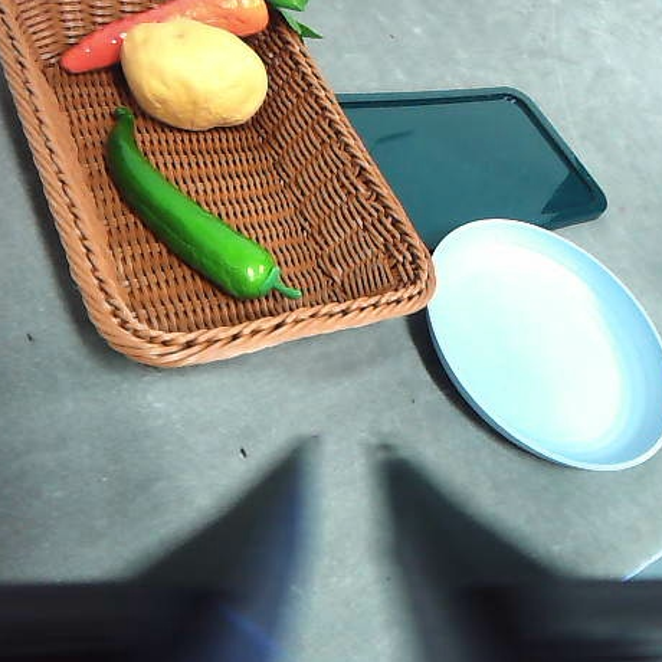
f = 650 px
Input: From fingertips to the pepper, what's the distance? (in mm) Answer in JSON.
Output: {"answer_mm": 256}
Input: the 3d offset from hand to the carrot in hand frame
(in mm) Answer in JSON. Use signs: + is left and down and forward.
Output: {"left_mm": 85, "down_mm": -116, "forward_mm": 354}
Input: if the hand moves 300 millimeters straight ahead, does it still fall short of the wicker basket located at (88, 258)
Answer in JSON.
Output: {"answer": false}
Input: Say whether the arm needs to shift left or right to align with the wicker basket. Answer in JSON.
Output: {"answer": "left"}
